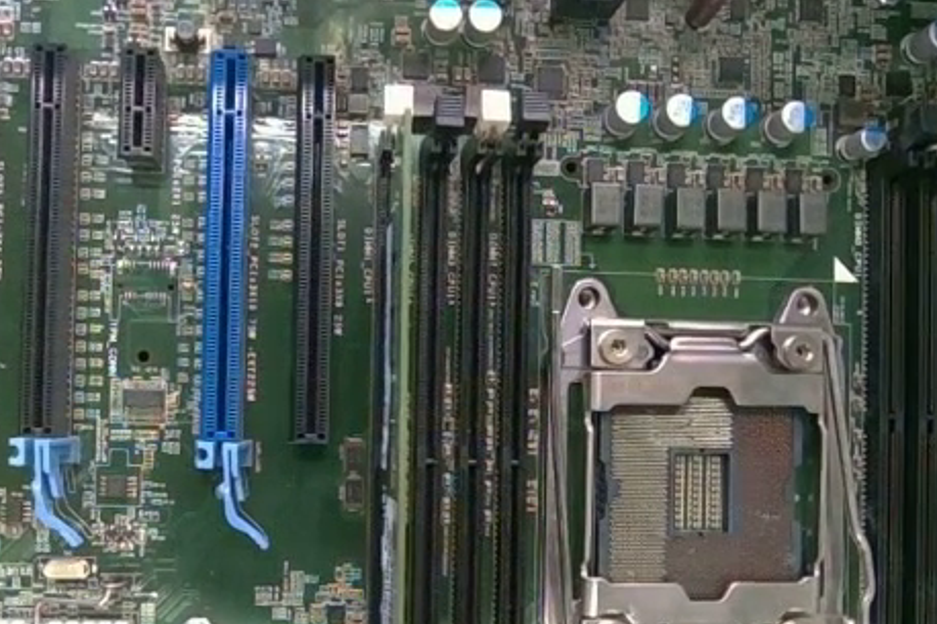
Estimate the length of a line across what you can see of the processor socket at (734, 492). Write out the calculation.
Physical size ≈ 7.8 cm
Endpoints: (545, 492), (856, 492)
Size in the image = 856 − 545 = 311 px
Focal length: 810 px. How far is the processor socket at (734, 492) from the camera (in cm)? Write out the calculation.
Depth = focal length × physical size / size in the image = 810 × 7.8 / 311 = 20.3 cm
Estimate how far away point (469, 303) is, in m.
0.20
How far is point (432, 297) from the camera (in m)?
0.20
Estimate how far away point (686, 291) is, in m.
0.20
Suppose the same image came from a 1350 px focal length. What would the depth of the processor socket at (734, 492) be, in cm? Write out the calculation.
Depth = focal length × physical size / size in the image = 1350 × 7.8 / 311 = 33.9 cm
